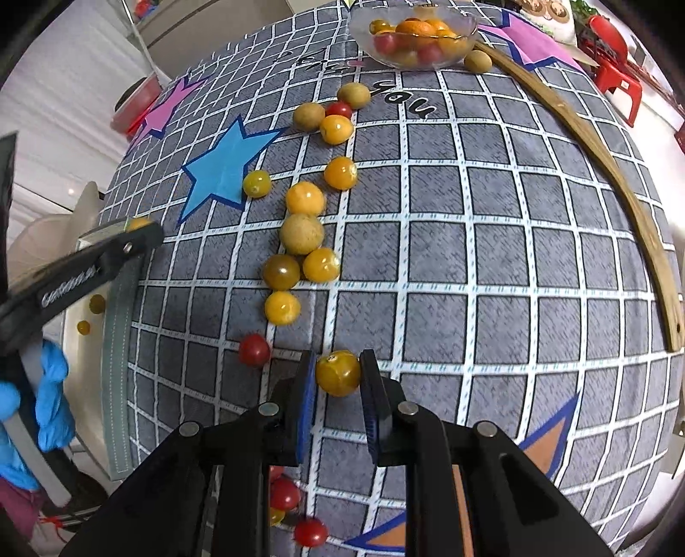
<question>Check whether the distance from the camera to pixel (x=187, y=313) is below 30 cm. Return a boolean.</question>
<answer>True</answer>
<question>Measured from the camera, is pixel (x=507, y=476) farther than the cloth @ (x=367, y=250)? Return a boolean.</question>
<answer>False</answer>
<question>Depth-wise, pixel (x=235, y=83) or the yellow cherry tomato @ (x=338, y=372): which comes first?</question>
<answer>The yellow cherry tomato @ (x=338, y=372)</answer>
